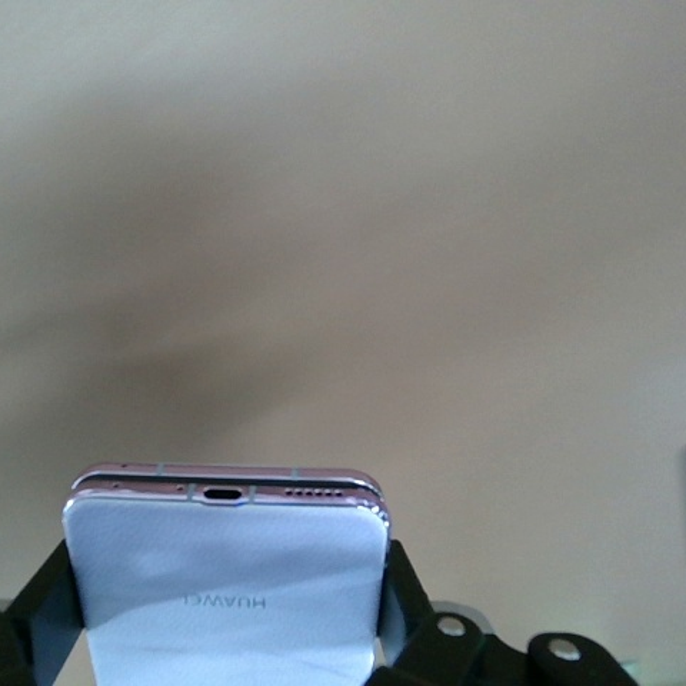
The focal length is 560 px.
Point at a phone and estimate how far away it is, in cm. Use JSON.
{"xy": [222, 575], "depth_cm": 13.6}
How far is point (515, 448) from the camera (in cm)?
37.1
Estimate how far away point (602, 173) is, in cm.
29.1
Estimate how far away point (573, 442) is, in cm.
38.2
